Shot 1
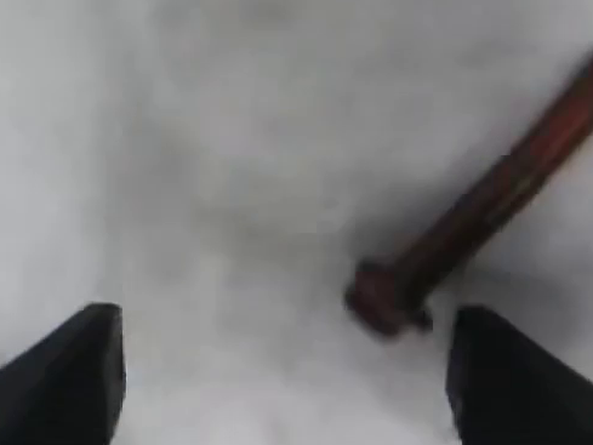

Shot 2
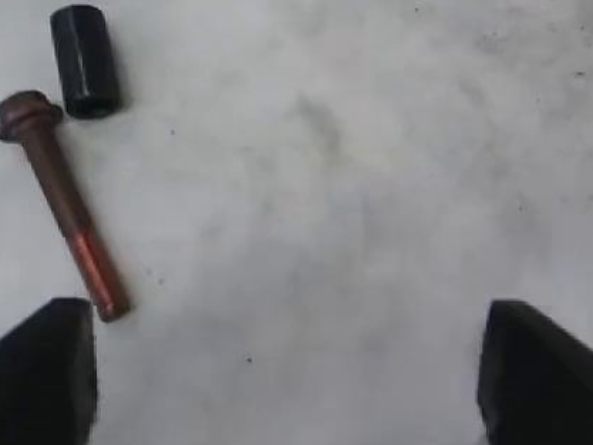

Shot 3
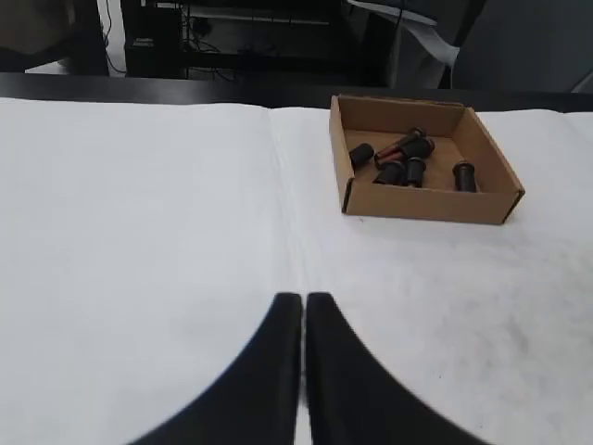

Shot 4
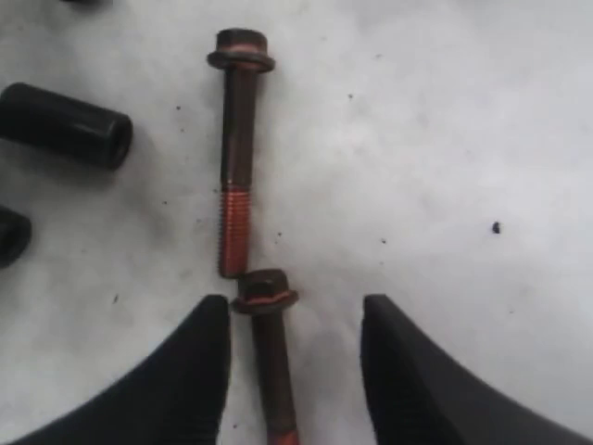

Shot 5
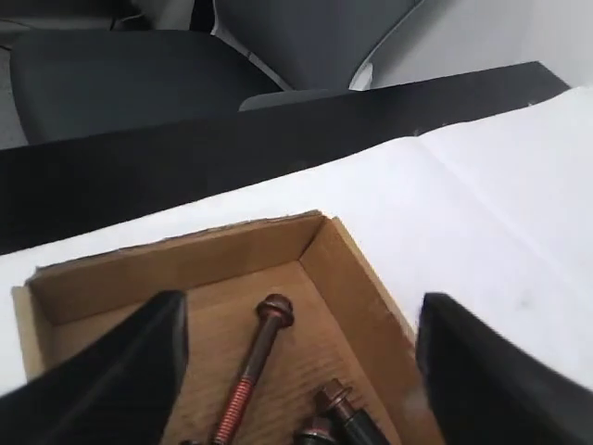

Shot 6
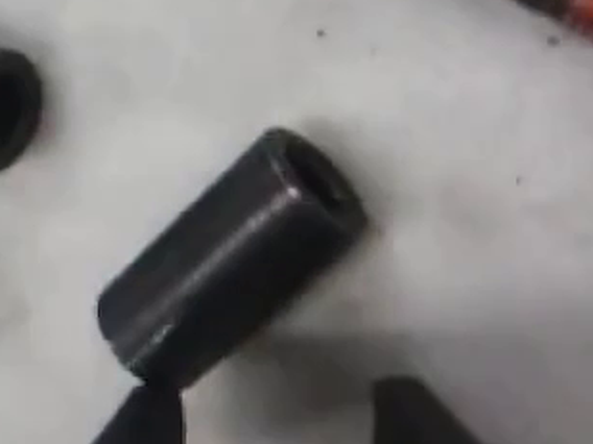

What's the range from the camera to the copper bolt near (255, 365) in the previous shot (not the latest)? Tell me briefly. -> Depth: 213 mm.
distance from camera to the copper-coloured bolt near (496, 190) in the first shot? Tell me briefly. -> 123 mm.
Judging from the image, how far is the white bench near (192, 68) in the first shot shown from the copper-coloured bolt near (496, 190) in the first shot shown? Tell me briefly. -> 70 mm
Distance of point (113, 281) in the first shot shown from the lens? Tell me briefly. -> The depth is 149 mm.
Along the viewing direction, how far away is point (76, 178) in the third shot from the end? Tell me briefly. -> Somewhere near 148 mm.
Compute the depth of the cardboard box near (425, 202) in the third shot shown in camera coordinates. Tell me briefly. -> It's about 389 mm away.
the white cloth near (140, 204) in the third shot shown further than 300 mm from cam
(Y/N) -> Y
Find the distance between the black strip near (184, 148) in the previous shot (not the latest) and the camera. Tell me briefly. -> Close to 308 mm.
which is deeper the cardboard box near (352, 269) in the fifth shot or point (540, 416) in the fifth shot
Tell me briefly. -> The cardboard box near (352, 269) in the fifth shot is further away.
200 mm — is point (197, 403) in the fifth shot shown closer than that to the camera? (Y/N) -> Y
